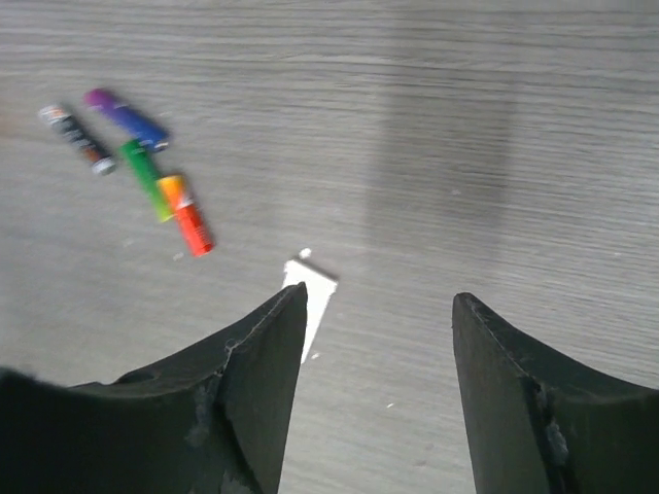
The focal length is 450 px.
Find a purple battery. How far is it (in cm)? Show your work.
Position in the image: (100, 100)
Opposite edges: (88, 93), (166, 146)
Size in the image = sqrt((166 - 88)^2 + (146 - 93)^2) = 94 px
Actual size: about 4.6 cm
Depth = focal length * actual size / size in the image = 450 * 4.6 / 94 = 22.0 cm
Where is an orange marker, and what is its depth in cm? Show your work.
Position in the image: (179, 200)
Opposite edges: (168, 176), (204, 253)
Size in the image = sqrt((204 - 168)^2 + (253 - 176)^2) = 85 px
Actual size: about 4.3 cm
Depth = focal length * actual size / size in the image = 450 * 4.3 / 85 = 22.8 cm
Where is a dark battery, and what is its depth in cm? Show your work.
Position in the image: (55, 115)
Opposite edges: (46, 106), (110, 171)
Size in the image = sqrt((110 - 46)^2 + (171 - 106)^2) = 91 px
Actual size: about 4.9 cm
Depth = focal length * actual size / size in the image = 450 * 4.9 / 91 = 24.2 cm
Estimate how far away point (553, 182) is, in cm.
17.8
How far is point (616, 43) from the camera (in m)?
0.154
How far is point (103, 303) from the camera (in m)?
0.283
